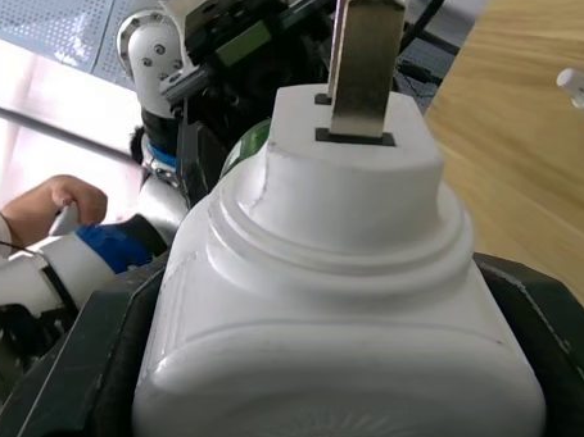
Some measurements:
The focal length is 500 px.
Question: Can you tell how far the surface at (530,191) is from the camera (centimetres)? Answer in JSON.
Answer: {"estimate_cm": 48}

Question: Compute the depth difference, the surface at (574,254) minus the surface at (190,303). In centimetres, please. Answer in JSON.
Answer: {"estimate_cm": 35}

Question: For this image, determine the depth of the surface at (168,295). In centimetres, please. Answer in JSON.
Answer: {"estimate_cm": 7}

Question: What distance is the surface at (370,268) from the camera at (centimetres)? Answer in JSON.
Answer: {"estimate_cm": 6}

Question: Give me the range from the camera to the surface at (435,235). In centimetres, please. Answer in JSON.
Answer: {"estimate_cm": 7}

